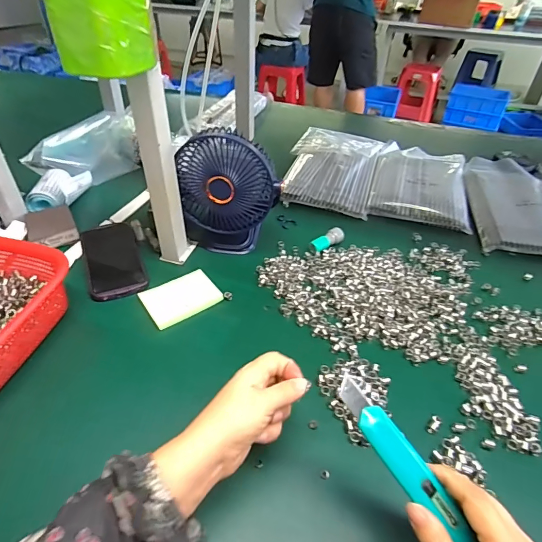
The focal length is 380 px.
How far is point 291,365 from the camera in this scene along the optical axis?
0.35 meters

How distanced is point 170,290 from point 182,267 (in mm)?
71

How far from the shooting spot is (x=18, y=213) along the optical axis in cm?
64.8

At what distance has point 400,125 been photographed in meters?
1.12

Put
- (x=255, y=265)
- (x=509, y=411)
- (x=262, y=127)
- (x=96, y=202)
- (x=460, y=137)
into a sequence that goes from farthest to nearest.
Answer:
(x=262, y=127) > (x=460, y=137) > (x=96, y=202) > (x=255, y=265) > (x=509, y=411)

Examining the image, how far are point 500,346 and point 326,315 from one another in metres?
0.22

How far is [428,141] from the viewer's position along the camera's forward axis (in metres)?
1.09

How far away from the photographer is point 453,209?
0.72 metres

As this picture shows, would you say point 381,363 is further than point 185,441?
Yes

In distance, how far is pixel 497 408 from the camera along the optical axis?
413 mm

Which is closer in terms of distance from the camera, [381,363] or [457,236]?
[381,363]

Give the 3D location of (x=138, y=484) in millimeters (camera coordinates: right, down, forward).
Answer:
(-90, 144, 256)

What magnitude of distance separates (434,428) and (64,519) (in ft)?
1.10

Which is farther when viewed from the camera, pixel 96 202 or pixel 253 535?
pixel 96 202

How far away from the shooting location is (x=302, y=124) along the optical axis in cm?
118.0

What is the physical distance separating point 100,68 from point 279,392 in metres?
0.33

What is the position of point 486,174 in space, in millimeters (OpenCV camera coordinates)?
(471, -211, 830)

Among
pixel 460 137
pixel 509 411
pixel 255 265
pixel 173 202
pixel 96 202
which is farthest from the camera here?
pixel 460 137

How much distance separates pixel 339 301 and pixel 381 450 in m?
0.27

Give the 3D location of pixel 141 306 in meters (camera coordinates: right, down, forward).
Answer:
(-0.174, 0.048, 0.512)

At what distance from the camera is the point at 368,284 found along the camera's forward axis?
55.9 cm

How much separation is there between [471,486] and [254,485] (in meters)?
0.18

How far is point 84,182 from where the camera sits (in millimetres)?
735
